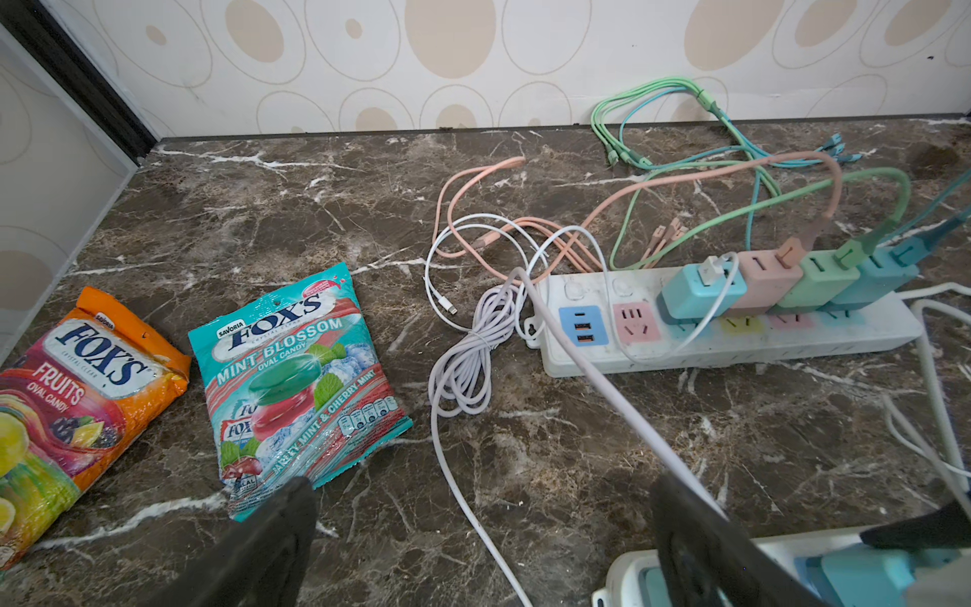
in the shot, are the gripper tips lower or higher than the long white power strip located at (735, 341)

lower

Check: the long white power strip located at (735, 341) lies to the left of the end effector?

no

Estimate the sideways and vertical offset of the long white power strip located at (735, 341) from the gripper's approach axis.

20.0 cm right, then 5.5 cm down

